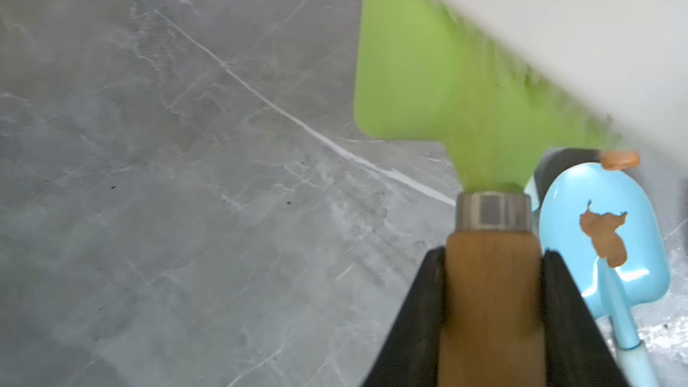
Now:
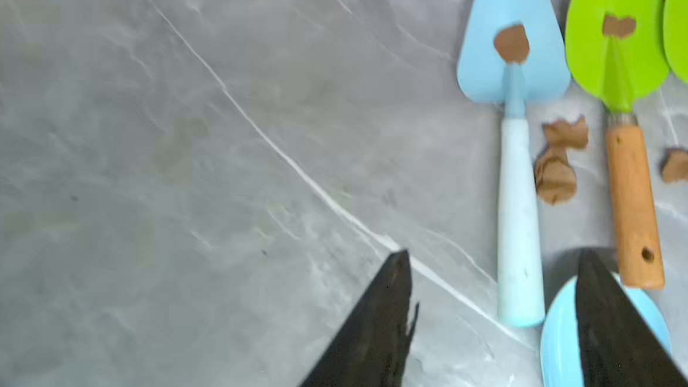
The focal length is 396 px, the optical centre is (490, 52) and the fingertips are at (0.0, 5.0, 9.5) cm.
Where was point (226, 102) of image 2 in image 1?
[231, 80]
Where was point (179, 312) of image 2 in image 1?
[224, 265]
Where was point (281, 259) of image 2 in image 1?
[304, 206]
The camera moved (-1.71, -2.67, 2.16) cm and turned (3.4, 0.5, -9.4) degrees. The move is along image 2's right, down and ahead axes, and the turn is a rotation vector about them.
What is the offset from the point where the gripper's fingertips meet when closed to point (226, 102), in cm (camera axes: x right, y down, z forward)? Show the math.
Match in image 1: (231, 80)
Lens distortion: small
Corrected for the turn = (231, 80) rotated by (-3.4, -0.5, 9.4) degrees = (222, 60)
Parallax in y = 60 - 102 = -42 px
Pixels from centre = 60 - 52 = 8 px
Depth = (focal length × move down - pixels from centre × move ahead) / parallax = (396 × (-2.67) - 8 × 2.16) / (-42) = (-1057.32 - 17.28) / (-42) = -1074.6 / (-42) = 25.6 cm
Right of the camera ≈ -17.1 cm
Down from the camera ≈ 3.0 cm
From the fingertips = (right, down, depth) - fingertips = (-17.1, 3.0, 25.6) - (0.0, 5.0, 9.5) = (-17.1, -2.0, 16.1) cm
Is that point where the fingertips would close? no
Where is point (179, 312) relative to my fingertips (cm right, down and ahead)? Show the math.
Match in image 1: (224, 265)
Lens distortion: small
Corrected for the turn = (224, 265) rotated by (-3.4, -0.5, 9.4) degrees = (176, 249)
Parallax in y = 249 - 312 = -63 px
Pixels from centre = 249 - 52 = 197 px
Depth = (focal length × move down - pixels from centre × move ahead) / parallax = (396 × (-2.67) - 197 × 2.16) / (-63) = (-1057.32 - 425.52) / (-63) = -1482.84 / (-63) = 23.5 cm
Right of the camera ≈ -18.5 cm
Down from the camera ≈ 14.5 cm
From the fingertips = (right, down, depth) - fingertips = (-18.5, 14.5, 23.5) - (0.0, 5.0, 9.5) = (-18.5, 9.5, 14.0) cm
Is that point where the fingertips would close? no
